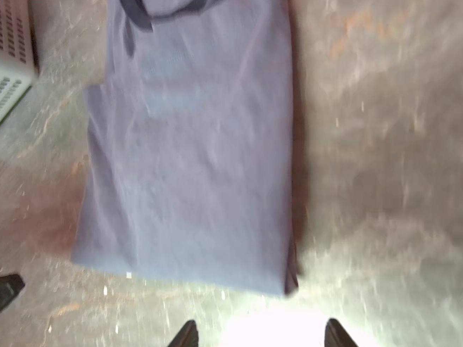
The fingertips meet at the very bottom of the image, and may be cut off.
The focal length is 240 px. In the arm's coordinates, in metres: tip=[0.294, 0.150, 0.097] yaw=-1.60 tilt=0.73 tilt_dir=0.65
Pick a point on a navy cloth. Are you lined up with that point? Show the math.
Navy cloth: at (186, 214)
Spot straight below the gripper: (315, 283)
Gap right in the picture ≈ -0.103 m
Gap up in the picture ≈ 0.047 m
Picture right, in the arm's axes = (cos(yaw), sin(yaw)) = (cos(-1.60), sin(-1.60)) = (-0.029, -1.000)
Picture up, in the arm's axes = (-sin(yaw), cos(yaw)) = (1.000, -0.029)
Move = gap right * picture right + gap up * picture up = -0.103 * (-0.029, -1.000) + 0.047 * (1.000, -0.029) = (0.050, 0.102) m
Target = tip + move = (0.294, 0.150) + (0.050, 0.102) = (0.344, 0.252) m
Length of the move = sqrt(0.050^2 + 0.102^2) = 0.114 m
Lined up (within 0.02 m)? 0.114 >= 0.02, so no
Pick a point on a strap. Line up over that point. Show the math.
Strap: at (143, 19)
Spot straight below the gripper: (315, 283)
Gap right in the picture ≈ -0.176 m
Gap up in the picture ≈ 0.246 m
Picture right, in the arm's axes = (cos(yaw), sin(yaw)) = (cos(-1.60), sin(-1.60)) = (-0.029, -1.000)
Picture up, in the arm's axes = (-sin(yaw), cos(yaw)) = (1.000, -0.029)
Move = gap right * picture right + gap up * picture up = -0.176 * (-0.029, -1.000) + 0.246 * (1.000, -0.029) = (0.251, 0.169) m
Target = tip + move = (0.294, 0.150) + (0.251, 0.169) = (0.545, 0.319) m
Length of the move = sqrt(0.251^2 + 0.169^2) = 0.303 m
Lined up already (within 0.02 m)? 0.303 >= 0.02, so no
